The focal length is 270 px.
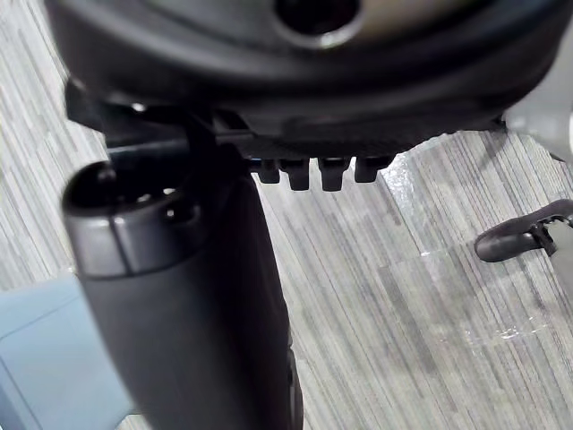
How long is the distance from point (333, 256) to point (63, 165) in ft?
2.87

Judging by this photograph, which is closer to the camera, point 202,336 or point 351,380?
point 202,336

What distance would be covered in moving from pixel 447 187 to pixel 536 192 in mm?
162

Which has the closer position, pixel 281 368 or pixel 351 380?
pixel 281 368

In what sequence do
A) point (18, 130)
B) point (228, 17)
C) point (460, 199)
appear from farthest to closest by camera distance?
point (18, 130), point (460, 199), point (228, 17)

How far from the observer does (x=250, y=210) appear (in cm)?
6.9

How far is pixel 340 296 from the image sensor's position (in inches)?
26.82

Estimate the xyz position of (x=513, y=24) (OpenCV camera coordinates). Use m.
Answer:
(0.033, -0.030, 0.040)

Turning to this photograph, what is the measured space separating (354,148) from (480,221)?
620mm

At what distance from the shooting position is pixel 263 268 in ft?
0.23

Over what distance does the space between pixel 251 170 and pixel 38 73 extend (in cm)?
109.8

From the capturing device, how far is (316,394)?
0.77 m

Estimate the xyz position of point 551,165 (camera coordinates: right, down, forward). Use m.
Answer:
(0.501, -0.107, 0.514)

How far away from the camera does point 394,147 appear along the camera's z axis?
0.08 meters

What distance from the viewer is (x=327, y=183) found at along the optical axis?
0.491ft

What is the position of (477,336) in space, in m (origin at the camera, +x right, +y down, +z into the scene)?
(0.420, 0.263, 0.612)

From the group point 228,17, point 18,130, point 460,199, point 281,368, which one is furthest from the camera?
point 18,130

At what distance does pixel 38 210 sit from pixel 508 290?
4.585 ft

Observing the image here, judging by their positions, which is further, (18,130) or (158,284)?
(18,130)

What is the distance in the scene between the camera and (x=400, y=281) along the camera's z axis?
633 millimetres

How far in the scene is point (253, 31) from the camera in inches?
1.57

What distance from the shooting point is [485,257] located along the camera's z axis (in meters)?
0.55

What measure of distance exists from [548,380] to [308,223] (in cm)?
64.3
